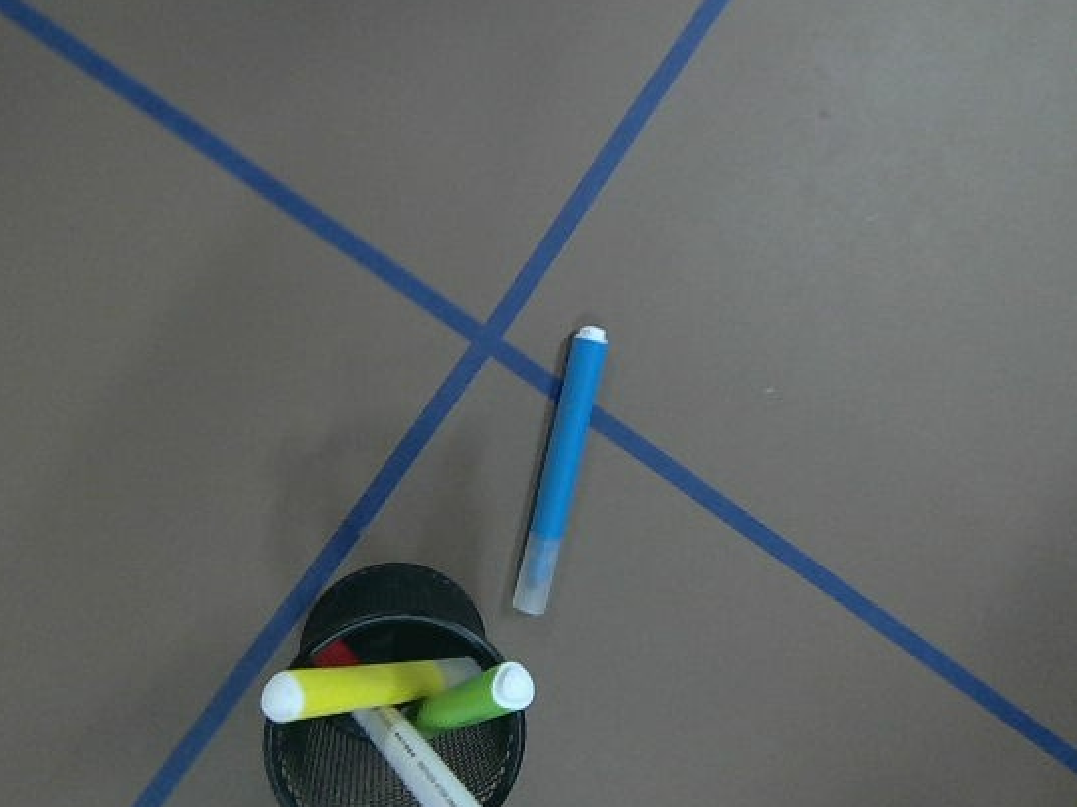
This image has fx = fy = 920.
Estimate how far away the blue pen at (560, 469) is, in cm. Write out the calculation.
Actual size ≈ 13.3 cm
Opposite edges: (527, 613), (593, 327)
Size in the image = √((593 - 527)² + (613 - 327)²) = 294 px
Distance from the camera = focal length · actual size / size in the image = 920 · 13.3 / 294 = 41.6 cm
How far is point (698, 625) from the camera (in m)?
0.44
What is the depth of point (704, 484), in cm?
44.0
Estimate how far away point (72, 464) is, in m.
0.39
